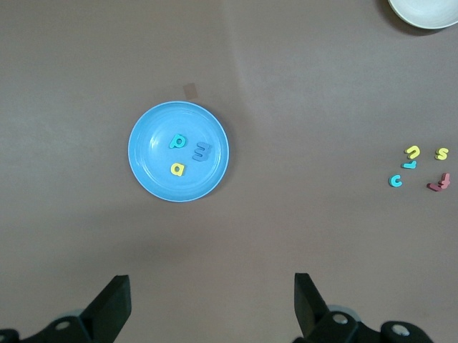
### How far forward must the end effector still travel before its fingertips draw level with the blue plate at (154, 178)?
Looks like 40.4 cm.

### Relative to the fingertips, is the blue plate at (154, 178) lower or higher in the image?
The blue plate at (154, 178) is higher in the image.

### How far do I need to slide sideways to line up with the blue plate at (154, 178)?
Roughly 14.7 cm left for the blue plate at (154, 178).

